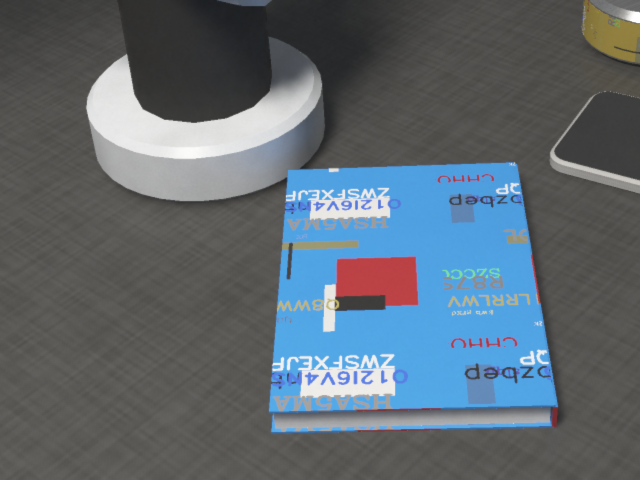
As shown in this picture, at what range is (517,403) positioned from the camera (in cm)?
51.3

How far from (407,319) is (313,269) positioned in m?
0.06

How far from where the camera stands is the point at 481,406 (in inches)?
20.21

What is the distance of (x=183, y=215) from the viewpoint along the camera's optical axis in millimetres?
650

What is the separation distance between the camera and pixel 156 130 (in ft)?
2.13

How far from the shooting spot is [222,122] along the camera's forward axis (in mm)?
653

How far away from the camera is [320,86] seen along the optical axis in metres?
0.68

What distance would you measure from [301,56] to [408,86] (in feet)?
0.24

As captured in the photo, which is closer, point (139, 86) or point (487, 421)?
point (487, 421)

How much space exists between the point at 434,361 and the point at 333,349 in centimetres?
4.4

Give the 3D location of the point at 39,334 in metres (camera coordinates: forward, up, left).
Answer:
(0.584, -0.044, 0.131)

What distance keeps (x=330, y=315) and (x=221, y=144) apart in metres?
0.12

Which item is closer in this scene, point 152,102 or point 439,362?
point 439,362

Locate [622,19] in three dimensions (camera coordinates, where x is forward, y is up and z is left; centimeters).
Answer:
(72.1, 12.7, -17.4)

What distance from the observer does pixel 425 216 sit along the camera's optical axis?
0.61 meters

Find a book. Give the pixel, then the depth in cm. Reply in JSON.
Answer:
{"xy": [408, 303], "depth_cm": 56.6}

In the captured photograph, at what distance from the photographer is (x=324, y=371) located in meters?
0.54

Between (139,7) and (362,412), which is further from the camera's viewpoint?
(139,7)
